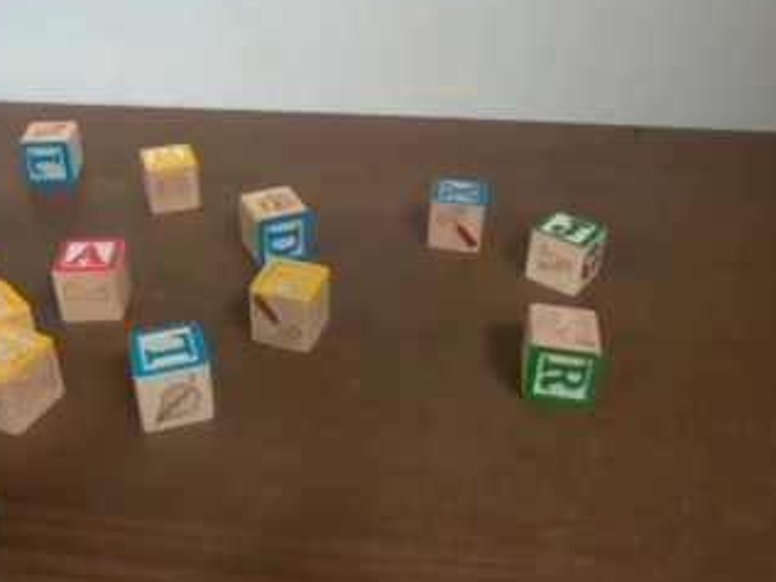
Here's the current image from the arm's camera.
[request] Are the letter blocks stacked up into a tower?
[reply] No, they are spread out across the brown surface.
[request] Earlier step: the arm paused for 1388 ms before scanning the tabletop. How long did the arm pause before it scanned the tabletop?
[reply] 1388 ms
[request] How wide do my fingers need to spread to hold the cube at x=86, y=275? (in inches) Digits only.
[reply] 1.4
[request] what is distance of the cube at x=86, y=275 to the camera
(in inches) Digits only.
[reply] 15.1
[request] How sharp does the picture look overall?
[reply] Slightly soft and blurry
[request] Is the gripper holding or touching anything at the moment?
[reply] No gripper is visible
